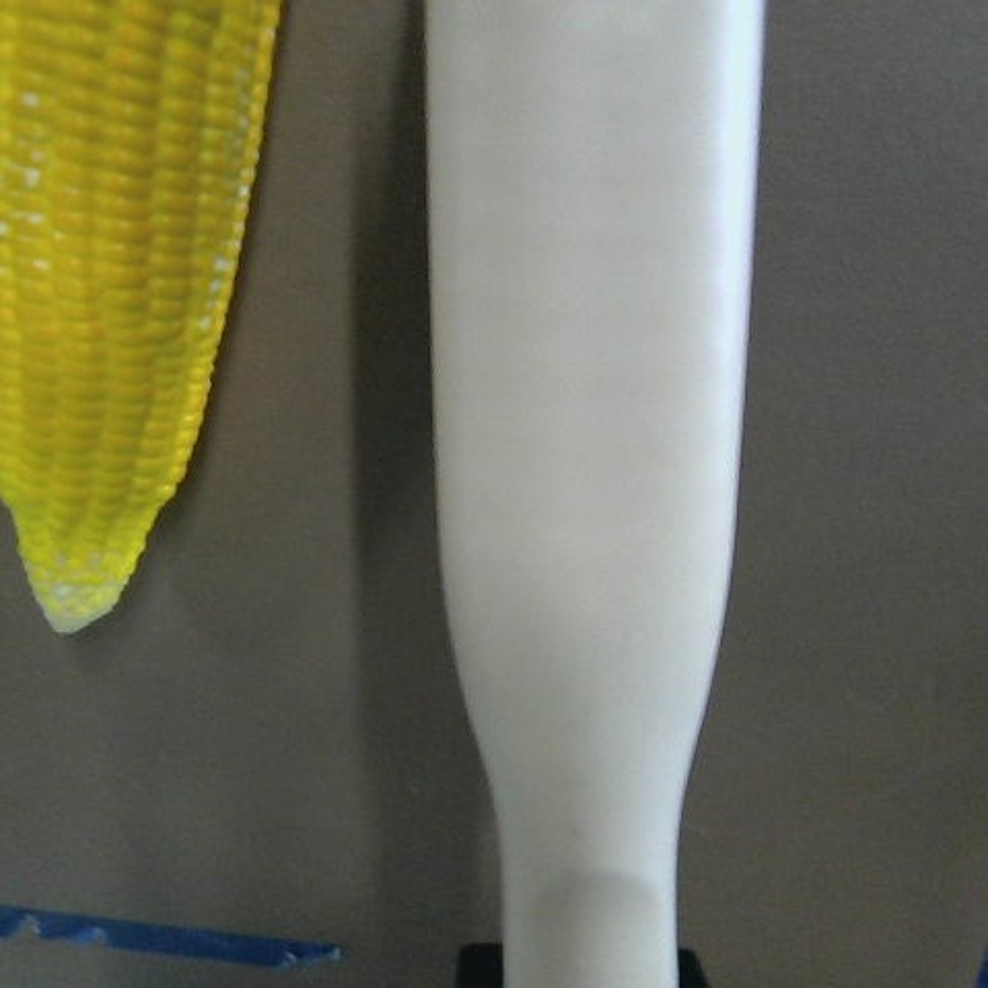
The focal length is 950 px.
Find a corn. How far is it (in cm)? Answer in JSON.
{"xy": [116, 268], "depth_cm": 17.4}
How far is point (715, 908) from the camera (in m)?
0.257
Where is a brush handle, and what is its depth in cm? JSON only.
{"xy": [593, 410], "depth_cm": 11.6}
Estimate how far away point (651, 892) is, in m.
0.128
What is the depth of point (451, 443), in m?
0.126
